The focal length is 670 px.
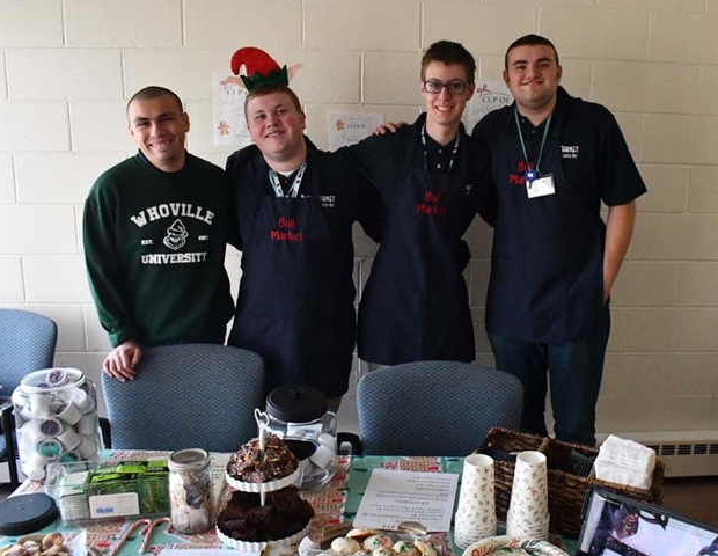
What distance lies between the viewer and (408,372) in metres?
1.82

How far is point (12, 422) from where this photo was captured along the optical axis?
2.15 metres

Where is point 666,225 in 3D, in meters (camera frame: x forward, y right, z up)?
(2.70, 1.24, 0.21)

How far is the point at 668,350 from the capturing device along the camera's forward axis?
2829mm

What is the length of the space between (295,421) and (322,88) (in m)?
1.52

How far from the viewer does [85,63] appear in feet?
8.03

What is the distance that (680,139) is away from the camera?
263 centimetres

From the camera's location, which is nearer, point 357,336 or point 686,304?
point 357,336

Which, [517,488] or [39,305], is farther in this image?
[39,305]

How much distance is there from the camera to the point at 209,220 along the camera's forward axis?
2.14 m

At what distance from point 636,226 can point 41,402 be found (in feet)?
7.36

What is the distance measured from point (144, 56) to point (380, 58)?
869 mm

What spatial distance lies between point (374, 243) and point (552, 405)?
89cm

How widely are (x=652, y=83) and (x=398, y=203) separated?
3.89ft

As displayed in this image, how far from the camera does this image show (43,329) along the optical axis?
242cm

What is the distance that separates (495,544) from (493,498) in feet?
0.29

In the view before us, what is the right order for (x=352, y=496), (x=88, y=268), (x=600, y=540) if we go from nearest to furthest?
(x=600, y=540)
(x=352, y=496)
(x=88, y=268)

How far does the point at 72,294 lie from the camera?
2627 mm

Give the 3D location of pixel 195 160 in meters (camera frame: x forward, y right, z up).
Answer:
(2.20, -0.54, 0.39)

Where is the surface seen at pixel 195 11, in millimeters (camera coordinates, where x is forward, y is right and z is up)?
(2434, -596, 971)

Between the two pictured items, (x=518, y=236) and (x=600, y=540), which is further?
(x=518, y=236)

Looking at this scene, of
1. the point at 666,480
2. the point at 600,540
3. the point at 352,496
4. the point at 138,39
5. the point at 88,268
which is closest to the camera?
the point at 600,540

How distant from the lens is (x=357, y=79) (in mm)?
2510
